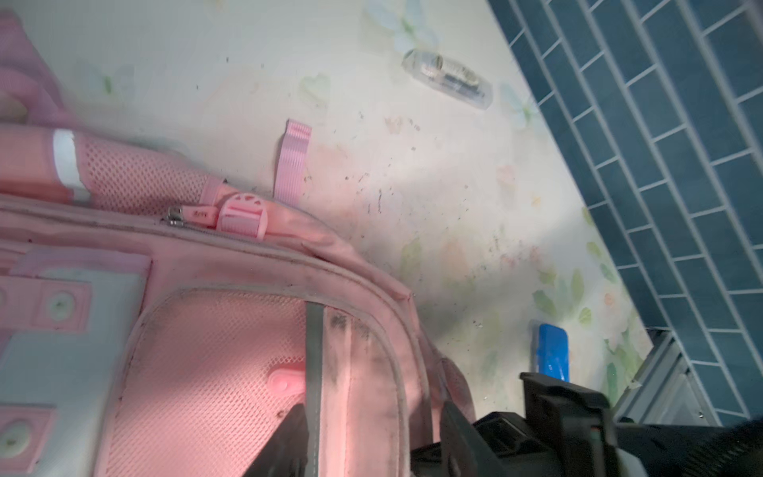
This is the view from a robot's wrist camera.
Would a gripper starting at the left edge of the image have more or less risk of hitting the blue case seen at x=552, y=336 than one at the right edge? Less.
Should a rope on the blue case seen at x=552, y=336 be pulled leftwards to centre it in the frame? Yes.
